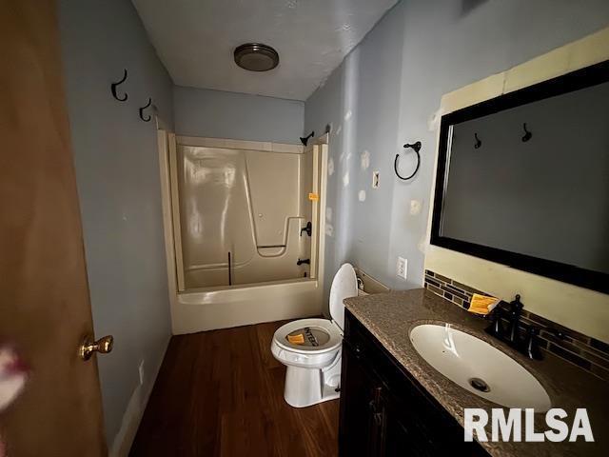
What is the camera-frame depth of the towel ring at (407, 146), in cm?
127.8
